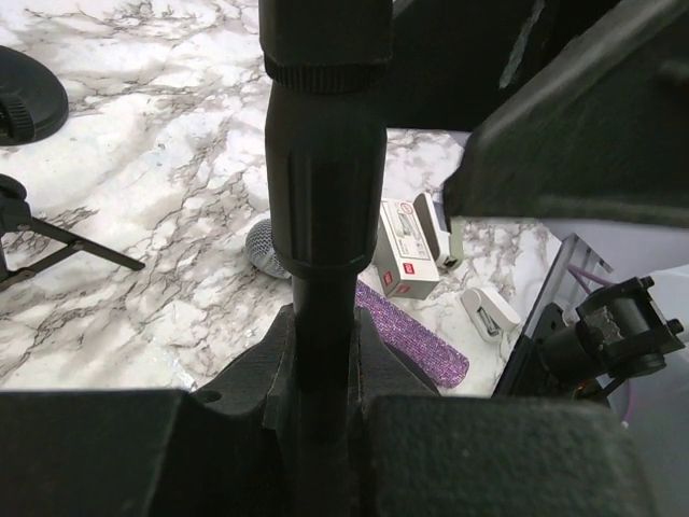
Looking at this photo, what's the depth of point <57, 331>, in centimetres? It's about 28.9cm away.
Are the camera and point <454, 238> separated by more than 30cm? Yes.
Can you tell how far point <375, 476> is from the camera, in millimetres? I'd estimate 31mm.
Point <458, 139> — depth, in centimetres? Its depth is about 71.7cm.
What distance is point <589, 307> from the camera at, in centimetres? 43.3cm.
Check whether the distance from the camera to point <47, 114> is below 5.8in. No.
